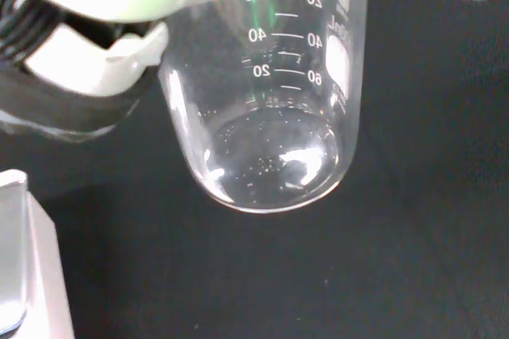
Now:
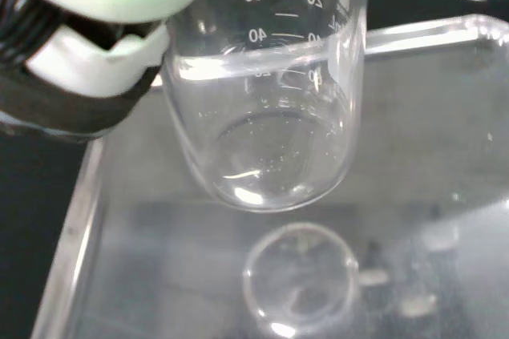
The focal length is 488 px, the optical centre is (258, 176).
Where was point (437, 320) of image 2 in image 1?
out of view
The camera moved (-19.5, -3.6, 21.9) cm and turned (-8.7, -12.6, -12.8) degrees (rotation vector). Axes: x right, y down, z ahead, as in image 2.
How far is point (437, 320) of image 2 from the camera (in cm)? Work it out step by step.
Same point in image 1: out of view, so can't triangulate
Depth ≈ 15.7 cm
